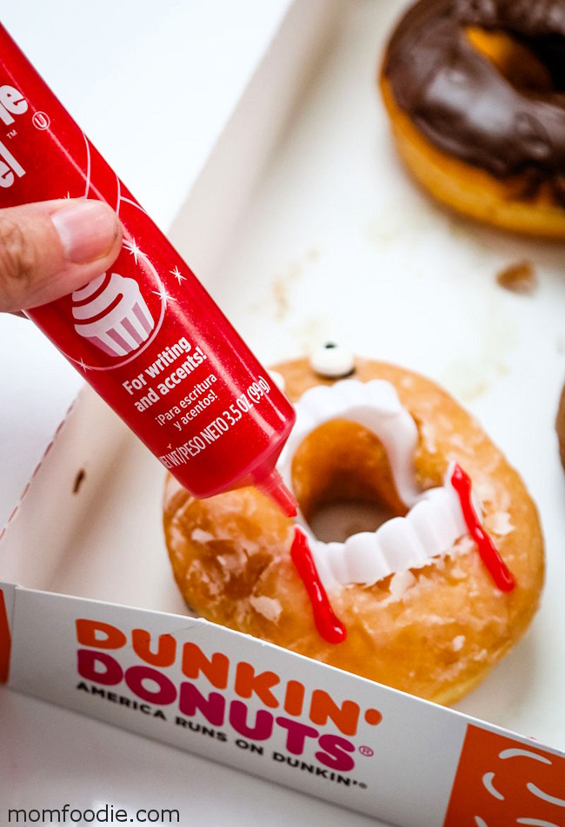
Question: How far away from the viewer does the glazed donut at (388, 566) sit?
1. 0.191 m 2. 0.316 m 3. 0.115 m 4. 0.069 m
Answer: 2. 0.316 m

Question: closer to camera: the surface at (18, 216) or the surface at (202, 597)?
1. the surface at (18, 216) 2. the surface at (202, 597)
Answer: 1. the surface at (18, 216)

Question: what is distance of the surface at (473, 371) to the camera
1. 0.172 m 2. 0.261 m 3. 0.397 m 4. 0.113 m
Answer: 3. 0.397 m

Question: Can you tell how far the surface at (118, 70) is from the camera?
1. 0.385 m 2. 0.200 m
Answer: 1. 0.385 m

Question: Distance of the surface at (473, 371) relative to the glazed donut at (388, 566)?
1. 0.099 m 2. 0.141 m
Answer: 1. 0.099 m

